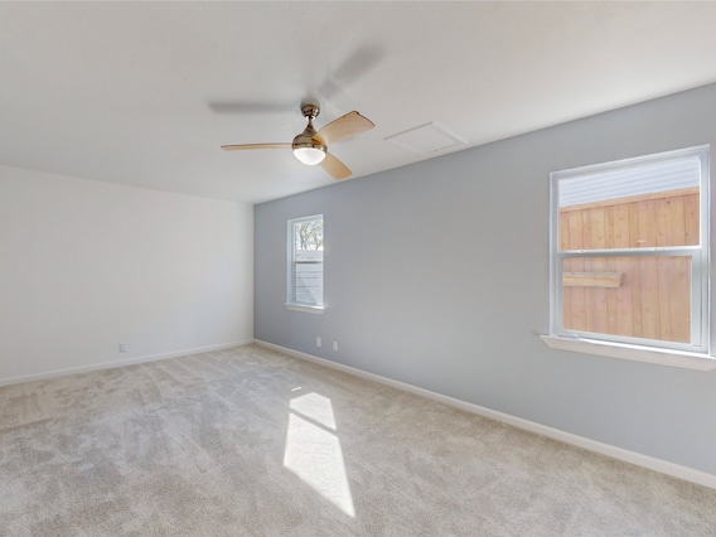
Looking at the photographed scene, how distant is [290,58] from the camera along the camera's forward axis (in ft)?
6.01

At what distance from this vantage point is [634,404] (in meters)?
2.35

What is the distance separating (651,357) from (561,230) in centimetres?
107

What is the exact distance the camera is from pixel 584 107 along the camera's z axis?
243cm

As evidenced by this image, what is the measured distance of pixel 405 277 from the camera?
371 centimetres

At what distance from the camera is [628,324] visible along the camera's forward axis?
247 centimetres

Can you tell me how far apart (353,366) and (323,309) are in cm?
88

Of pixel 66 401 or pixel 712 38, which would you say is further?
pixel 66 401

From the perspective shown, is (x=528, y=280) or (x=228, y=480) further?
(x=528, y=280)

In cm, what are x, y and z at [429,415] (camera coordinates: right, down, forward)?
(64, 133, 306)

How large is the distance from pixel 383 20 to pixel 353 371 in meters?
3.59

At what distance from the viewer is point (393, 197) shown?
3.82m

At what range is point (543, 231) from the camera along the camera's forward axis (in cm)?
276

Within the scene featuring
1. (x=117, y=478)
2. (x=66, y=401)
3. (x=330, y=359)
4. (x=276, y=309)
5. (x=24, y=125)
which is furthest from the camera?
(x=276, y=309)

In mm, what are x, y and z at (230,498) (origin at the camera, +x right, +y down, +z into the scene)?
(-742, 1327, 1921)

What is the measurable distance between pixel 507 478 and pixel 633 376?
114 cm

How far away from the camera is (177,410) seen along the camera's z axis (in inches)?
122

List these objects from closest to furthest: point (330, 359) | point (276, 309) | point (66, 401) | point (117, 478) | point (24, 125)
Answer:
point (117, 478) < point (24, 125) < point (66, 401) < point (330, 359) < point (276, 309)

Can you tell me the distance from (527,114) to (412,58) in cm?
117

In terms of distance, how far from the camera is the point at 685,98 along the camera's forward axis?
221 cm

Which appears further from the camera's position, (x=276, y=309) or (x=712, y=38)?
(x=276, y=309)

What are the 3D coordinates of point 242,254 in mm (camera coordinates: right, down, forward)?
(-2015, -253, 5788)

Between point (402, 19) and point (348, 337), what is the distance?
3.43m
